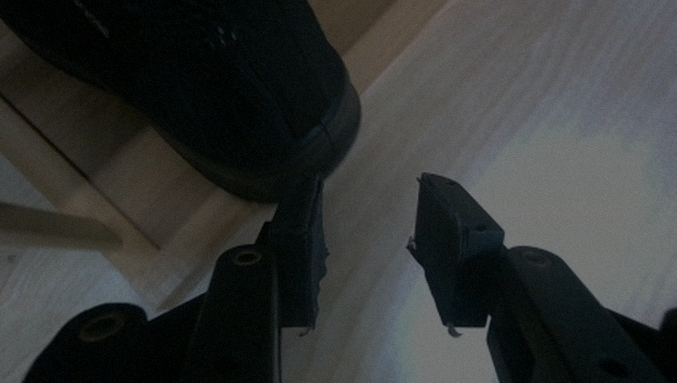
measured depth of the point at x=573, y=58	0.20 m
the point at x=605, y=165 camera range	0.19 m
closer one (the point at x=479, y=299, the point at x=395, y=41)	the point at x=479, y=299
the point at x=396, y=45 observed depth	0.20 m
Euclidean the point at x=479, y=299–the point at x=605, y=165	0.16 m
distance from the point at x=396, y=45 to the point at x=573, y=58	0.11 m
